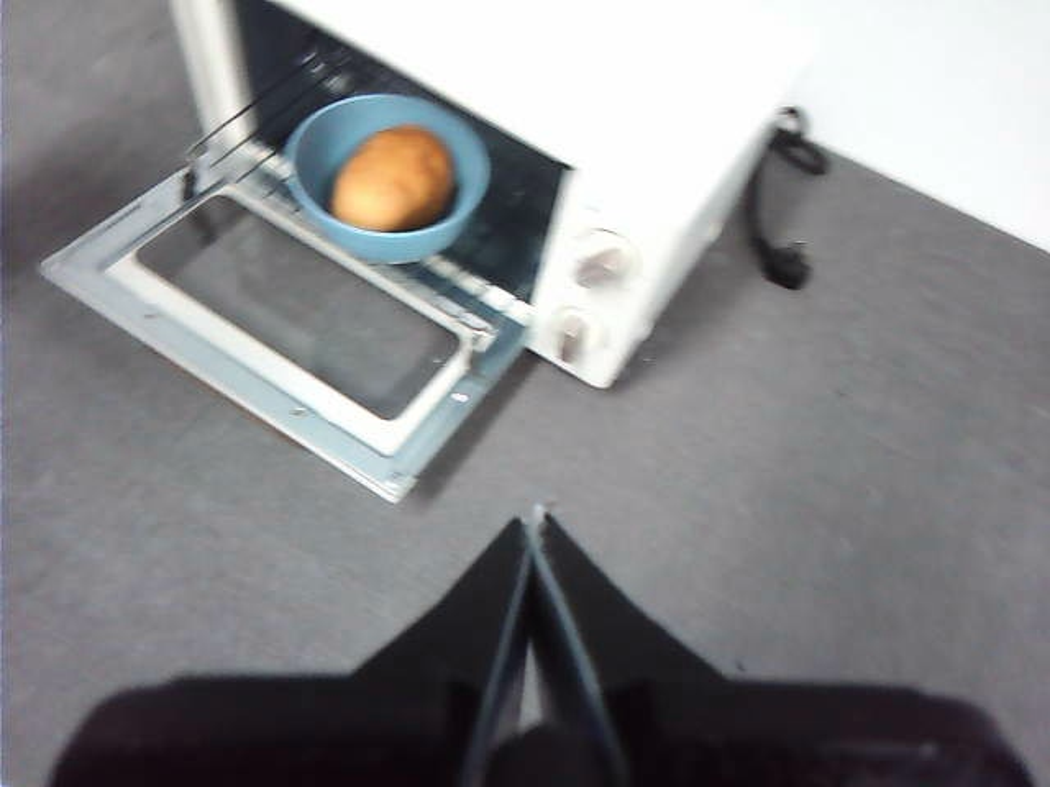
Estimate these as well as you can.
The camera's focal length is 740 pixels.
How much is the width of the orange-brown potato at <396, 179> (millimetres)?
77 mm

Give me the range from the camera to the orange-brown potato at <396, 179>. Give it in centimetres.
44.3 cm

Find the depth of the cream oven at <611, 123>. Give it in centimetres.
40.5 cm

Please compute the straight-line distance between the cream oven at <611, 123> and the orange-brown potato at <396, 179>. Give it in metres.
0.132 m

